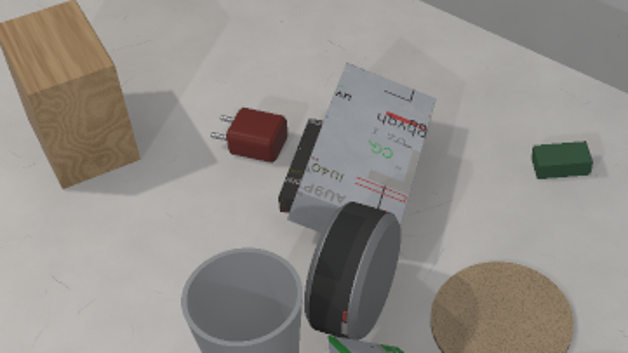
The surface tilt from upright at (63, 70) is 89 deg.
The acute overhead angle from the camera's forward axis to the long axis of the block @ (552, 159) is 90 deg.
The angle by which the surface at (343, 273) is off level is 39 deg.
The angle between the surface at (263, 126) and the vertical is 90 deg.
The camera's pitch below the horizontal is 47 deg.
